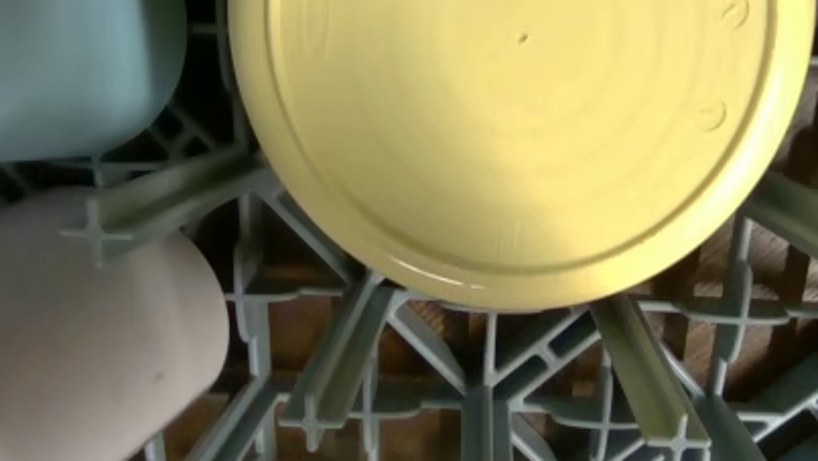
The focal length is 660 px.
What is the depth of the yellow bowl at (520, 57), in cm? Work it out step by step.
Physical size ~ 9.4 cm
Edges: (246, 103), (794, 103)
Size in pixels = 794 - 246 = 548 px
Distance = focal length * physical size / size in pixels = 660 * 9.4 / 548 = 11.3 cm
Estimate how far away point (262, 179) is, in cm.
18.8
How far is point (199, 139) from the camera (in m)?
0.189
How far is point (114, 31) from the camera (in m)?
0.144
